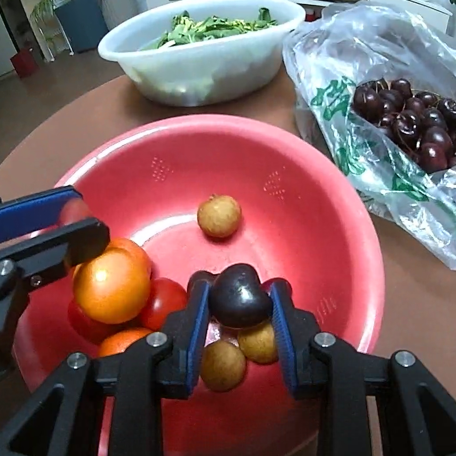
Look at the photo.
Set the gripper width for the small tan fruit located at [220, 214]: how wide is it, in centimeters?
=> 2.8 cm
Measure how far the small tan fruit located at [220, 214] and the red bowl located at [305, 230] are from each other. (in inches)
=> 2.1 in
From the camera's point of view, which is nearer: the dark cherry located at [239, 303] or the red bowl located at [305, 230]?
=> the dark cherry
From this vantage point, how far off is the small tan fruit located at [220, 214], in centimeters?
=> 16.4 cm
